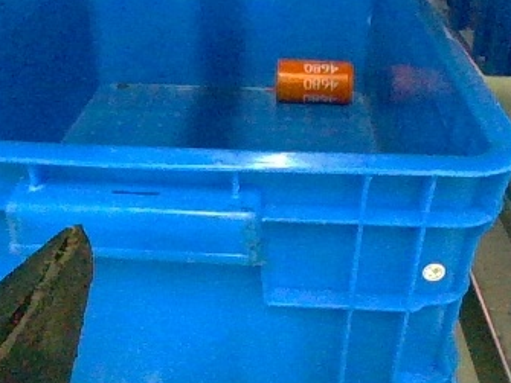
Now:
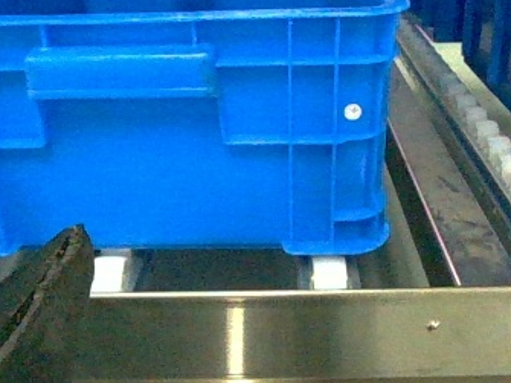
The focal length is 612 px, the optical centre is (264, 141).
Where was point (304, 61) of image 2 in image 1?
[380, 221]
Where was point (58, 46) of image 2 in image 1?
[52, 183]
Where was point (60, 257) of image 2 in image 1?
on the gripper
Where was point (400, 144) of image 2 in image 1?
hidden
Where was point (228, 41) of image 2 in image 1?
[280, 191]
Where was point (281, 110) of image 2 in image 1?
[342, 271]
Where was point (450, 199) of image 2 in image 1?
out of view
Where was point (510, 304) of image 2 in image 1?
out of view
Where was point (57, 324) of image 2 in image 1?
on the gripper
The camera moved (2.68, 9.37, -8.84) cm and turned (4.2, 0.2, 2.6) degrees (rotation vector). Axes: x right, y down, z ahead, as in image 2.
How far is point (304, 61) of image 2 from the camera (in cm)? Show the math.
Same point in image 1: (380, 221)
Lens distortion: small
Corrected for the turn = (380, 221) rotated by (-4.2, -0.2, -2.6) degrees = (384, 262)
Shift in y = 262 − 61 = 201 px
Pixels from centre = 262 − 141 = 121 px
Depth = (focal length × move down − pixels from centre × move ahead) / shift = (612 × 9.37 − 121 × (-8.84)) / 201 = (5734.44 − (-1069.64)) / 201 = 6804.08 / 201 = 33.9 cm
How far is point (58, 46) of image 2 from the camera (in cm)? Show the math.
Same point in image 1: (52, 183)
Lens distortion: small
Corrected for the turn = (52, 183) rotated by (-4.2, -0.2, -2.6) degrees = (51, 238)
Shift in y = 238 − 46 = 192 px
Pixels from centre = 238 − 141 = 97 px
Depth = (focal length × move down − pixels from centre × move ahead) / shift = (612 × 9.37 − 97 × (-8.84)) / 192 = (5734.44 − (-857.48)) / 192 = 6591.92 / 192 = 34.3 cm
